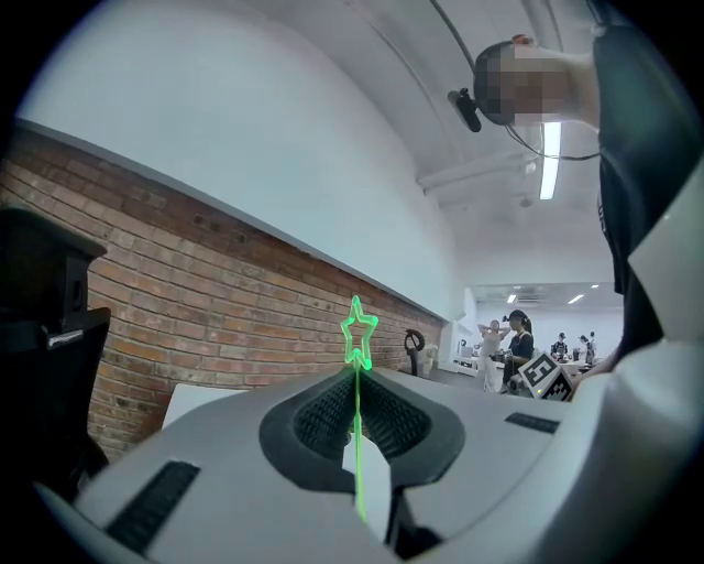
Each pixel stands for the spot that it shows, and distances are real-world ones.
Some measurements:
spatial distance the spot at 227,289 to the spot at 261,346 ... 292 mm.
distance from camera to the spot at 261,346 ... 665 mm.
viewer distance to the spot at 227,289 ... 578 mm.
depth reading for the spot at 439,338 ... 2604 mm.
